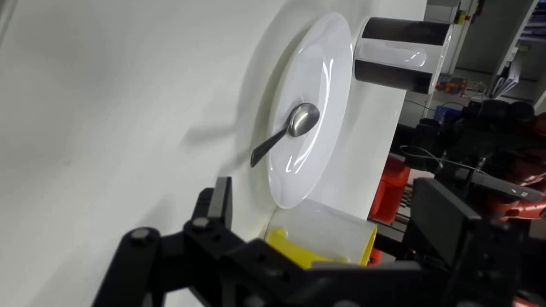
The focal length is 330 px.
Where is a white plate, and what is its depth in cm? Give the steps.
Location: (315, 81)
Endpoints: (280, 206), (336, 12)
Size in pixels = √((336 − 280)² + (206 − 12)²) = 202 px
Physical size ≈ 18.1 cm
Distance = focal length × physical size ÷ size in pixels = 330 × 18.1 ÷ 202 = 29.6 cm
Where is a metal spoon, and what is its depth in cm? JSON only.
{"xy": [304, 115], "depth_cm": 30.6}
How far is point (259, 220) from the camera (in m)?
0.317
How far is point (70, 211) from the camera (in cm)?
13.9
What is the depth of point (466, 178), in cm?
197.8
